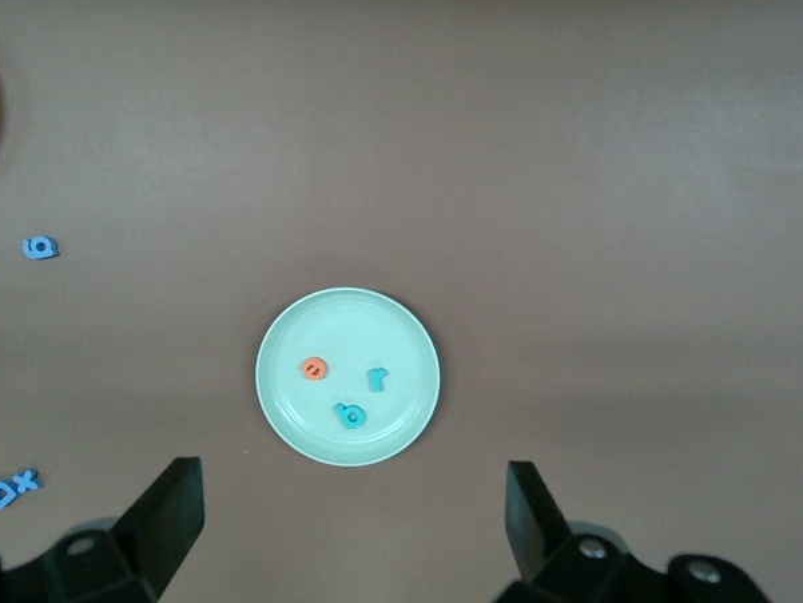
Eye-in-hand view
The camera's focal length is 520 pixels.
the green plate at pixel (285, 389) approach depth from fingertips = 40 centimetres.
sideways offset of the green plate at pixel (285, 389) from fingertips = Left by 11 centimetres.
